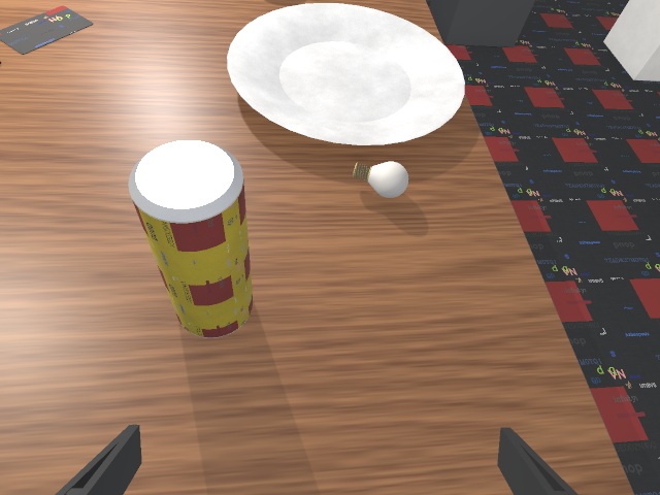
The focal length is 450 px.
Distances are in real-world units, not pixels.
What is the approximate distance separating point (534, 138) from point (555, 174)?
179 mm

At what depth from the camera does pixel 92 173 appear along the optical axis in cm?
38.0

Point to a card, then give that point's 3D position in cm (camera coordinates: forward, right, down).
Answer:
(42, 29), at (48.8, -31.2, -23.7)

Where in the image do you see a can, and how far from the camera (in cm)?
(197, 232), 20.9 cm

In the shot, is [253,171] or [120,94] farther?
[120,94]

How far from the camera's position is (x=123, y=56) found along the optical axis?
18.78 inches

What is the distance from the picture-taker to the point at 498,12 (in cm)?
183.4

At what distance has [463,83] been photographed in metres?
0.475

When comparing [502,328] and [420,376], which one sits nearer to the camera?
[420,376]

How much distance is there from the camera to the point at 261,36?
497 millimetres

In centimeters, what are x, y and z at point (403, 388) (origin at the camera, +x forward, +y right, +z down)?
(30.1, 4.9, 9.4)

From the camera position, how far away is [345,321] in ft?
1.066

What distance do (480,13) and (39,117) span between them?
1.862m

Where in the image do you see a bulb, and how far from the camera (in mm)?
[384, 177], 376 mm

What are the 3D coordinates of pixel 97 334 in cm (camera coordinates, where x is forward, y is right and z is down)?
(30.0, -15.5, 5.8)

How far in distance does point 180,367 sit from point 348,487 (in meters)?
0.128

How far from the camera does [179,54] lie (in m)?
0.489

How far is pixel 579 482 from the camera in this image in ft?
0.912

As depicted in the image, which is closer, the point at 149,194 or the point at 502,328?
the point at 149,194

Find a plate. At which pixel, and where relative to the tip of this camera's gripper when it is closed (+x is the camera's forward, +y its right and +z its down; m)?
(345,73), offset (0.366, 0.020, -0.246)

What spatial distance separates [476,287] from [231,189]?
0.223 meters
